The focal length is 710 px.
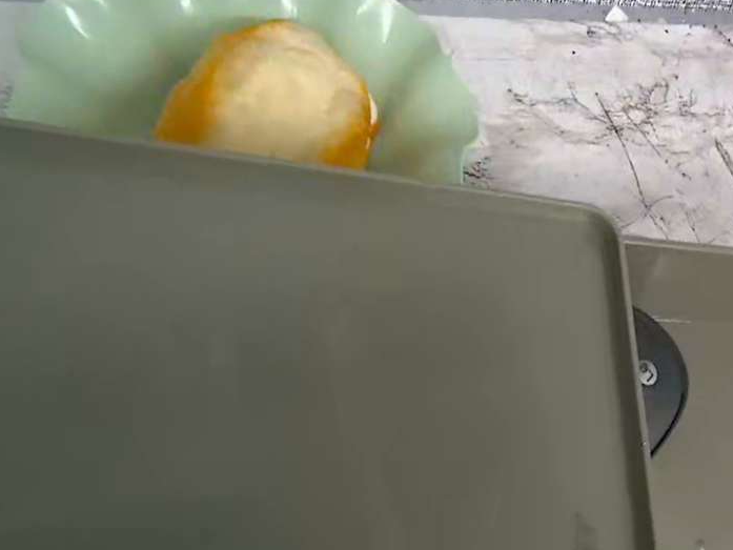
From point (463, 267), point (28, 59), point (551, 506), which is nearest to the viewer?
point (551, 506)

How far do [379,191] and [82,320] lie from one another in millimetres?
79

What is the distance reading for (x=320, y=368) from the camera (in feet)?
0.652

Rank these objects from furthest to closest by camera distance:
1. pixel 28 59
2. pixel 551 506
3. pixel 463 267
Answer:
pixel 28 59 > pixel 463 267 > pixel 551 506

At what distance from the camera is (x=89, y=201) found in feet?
0.708

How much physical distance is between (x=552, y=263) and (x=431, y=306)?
4.1cm

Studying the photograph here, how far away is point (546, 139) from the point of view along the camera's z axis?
51.1 centimetres

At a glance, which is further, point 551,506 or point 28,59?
point 28,59

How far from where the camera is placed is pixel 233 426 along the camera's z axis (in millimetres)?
192

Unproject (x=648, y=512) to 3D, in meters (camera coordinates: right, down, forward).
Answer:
(0.076, 0.062, 0.180)

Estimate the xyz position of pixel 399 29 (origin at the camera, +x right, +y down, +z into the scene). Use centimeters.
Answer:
(2.6, -14.3, 47.1)

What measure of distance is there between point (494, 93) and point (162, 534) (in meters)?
0.413

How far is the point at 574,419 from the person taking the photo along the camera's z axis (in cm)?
19.6

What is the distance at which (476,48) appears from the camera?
544mm

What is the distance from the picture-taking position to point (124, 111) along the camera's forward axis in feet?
1.495

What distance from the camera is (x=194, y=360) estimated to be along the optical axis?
19.9cm

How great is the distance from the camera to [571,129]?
20.39 inches

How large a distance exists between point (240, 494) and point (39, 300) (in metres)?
0.064

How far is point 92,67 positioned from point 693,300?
0.337 m

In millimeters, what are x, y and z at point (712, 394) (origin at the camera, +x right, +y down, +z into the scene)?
(144, 48, 271)
